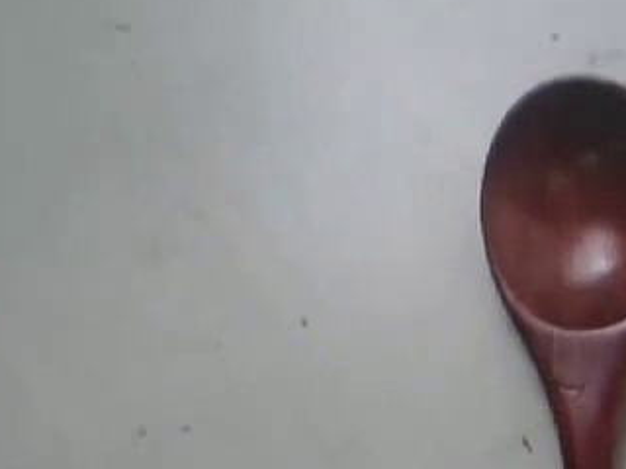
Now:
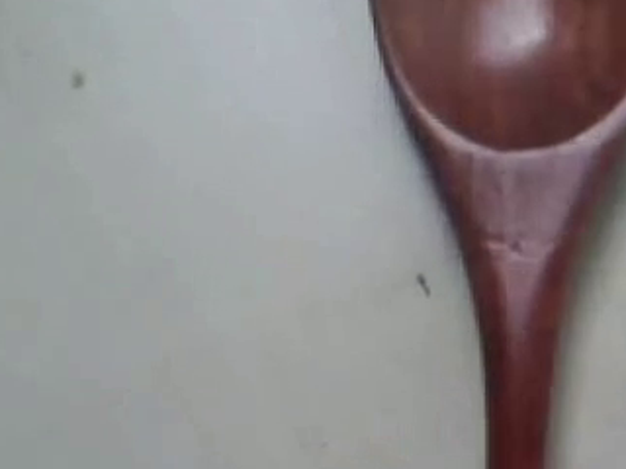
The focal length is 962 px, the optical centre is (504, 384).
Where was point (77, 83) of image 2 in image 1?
[315, 326]
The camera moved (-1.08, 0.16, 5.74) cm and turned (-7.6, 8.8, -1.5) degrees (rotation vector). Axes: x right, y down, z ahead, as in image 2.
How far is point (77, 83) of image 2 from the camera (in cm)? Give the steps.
In image 1: (315, 326)
Lens distortion: small
Corrected for the turn = (315, 326) rotated by (7.6, -8.8, 1.5) degrees = (154, 183)
Shift in y = 183 − 83 = 100 px
Pixels from centre = 183 − 384 = -201 px
Depth = (focal length × move down − pixels from centre × move ahead) ÷ shift = (962 × 0.16 − (-201) × 5.74) ÷ 100 = (153.92 − (-1153.74)) ÷ 100 = 1307.66 ÷ 100 = 13.1 cm
